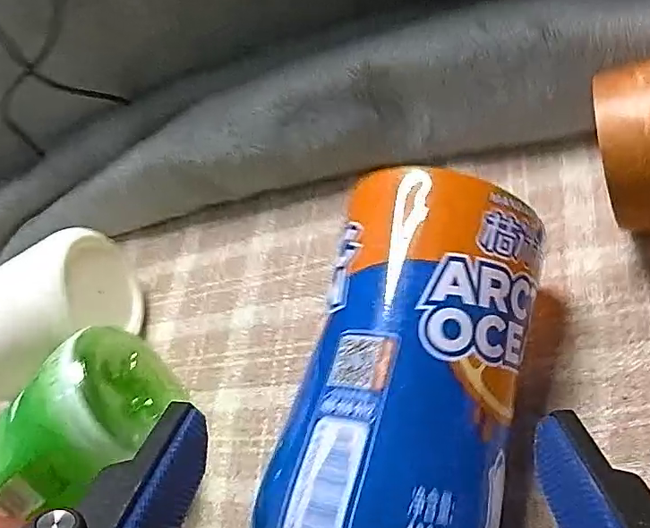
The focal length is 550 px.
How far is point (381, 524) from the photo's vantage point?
10.7 cm

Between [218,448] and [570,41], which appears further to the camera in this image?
[218,448]

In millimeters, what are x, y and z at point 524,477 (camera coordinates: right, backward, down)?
(61, -153, 66)

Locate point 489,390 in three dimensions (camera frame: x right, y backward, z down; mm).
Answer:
(38, -124, 30)

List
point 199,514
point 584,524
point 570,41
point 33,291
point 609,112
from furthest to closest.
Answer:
point 33,291
point 199,514
point 570,41
point 609,112
point 584,524

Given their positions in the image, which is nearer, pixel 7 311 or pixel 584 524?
pixel 584 524

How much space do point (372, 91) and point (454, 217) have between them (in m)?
0.098

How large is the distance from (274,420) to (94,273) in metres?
0.110

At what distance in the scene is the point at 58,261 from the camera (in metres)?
0.227

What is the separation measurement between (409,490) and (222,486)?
120 mm

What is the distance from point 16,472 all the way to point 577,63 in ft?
0.886

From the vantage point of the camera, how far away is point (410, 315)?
128mm

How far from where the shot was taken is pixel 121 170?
283 millimetres

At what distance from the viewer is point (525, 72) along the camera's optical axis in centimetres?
18.5

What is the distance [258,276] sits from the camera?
250 millimetres

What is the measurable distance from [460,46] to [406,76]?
0.025 metres

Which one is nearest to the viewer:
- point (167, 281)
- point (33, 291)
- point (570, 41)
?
point (570, 41)

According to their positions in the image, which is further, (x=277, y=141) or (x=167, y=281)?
(x=167, y=281)

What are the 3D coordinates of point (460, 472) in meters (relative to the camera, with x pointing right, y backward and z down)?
(0.030, -0.114, 0.046)

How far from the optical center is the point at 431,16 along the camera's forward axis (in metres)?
0.203

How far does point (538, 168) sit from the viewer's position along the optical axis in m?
0.203

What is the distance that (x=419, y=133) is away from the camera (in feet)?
0.723

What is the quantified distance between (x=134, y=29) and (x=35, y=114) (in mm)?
111
